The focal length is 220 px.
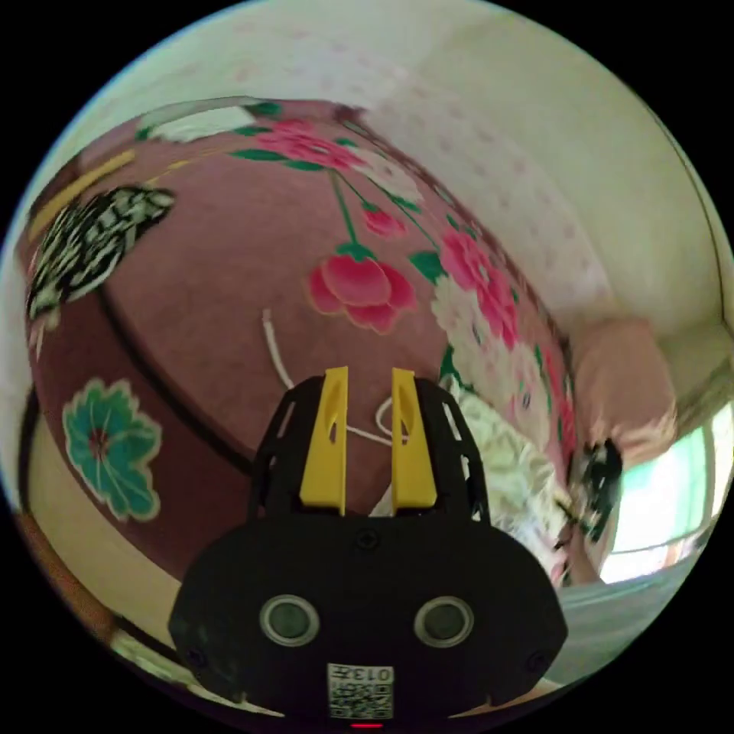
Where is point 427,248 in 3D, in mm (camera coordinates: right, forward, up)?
(179, 605, 396)

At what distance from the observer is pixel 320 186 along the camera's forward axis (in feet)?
1.480

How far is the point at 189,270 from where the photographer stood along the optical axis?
23.6 centimetres

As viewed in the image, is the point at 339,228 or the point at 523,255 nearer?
the point at 339,228

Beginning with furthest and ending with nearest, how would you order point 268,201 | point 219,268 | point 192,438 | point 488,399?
1. point 488,399
2. point 268,201
3. point 219,268
4. point 192,438

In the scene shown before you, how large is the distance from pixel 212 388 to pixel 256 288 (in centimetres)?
16.2

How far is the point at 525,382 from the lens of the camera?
2.281 feet

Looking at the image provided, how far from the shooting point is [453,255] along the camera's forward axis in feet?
2.307

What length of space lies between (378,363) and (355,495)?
0.682 feet

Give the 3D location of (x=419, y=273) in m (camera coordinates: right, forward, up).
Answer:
(0.129, 0.525, 0.263)

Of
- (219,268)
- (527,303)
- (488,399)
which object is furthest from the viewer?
(527,303)

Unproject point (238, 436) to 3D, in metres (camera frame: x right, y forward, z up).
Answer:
(-0.156, 0.220, -0.075)

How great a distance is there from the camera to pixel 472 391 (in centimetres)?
47.9

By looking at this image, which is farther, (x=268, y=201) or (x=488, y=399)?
(x=488, y=399)

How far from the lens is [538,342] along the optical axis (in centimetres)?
97.1

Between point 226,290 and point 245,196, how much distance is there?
0.268 metres

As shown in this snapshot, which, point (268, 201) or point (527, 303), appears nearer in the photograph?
point (268, 201)

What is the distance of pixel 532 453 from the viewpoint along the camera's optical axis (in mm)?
538

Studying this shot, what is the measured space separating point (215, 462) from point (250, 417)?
0.230 feet

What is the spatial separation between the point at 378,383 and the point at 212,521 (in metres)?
0.302

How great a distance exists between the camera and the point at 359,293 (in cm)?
38.9

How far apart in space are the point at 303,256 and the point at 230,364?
23.5 cm

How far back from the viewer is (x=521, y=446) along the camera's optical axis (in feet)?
1.605
